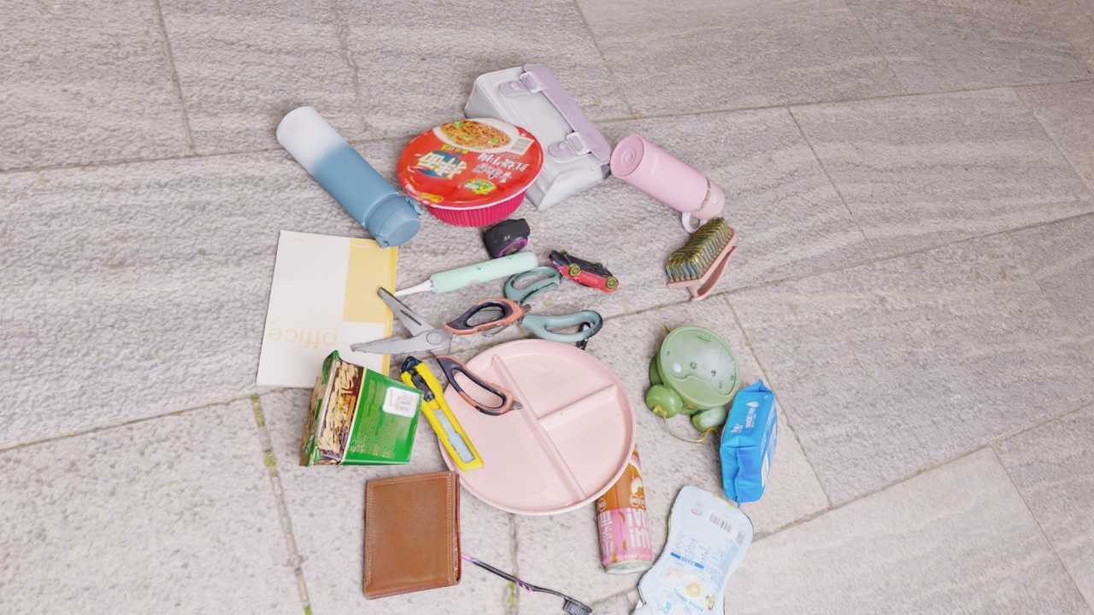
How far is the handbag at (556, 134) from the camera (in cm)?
113.7
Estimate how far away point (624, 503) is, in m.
0.883
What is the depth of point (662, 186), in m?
1.107
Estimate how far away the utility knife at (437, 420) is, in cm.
87.3
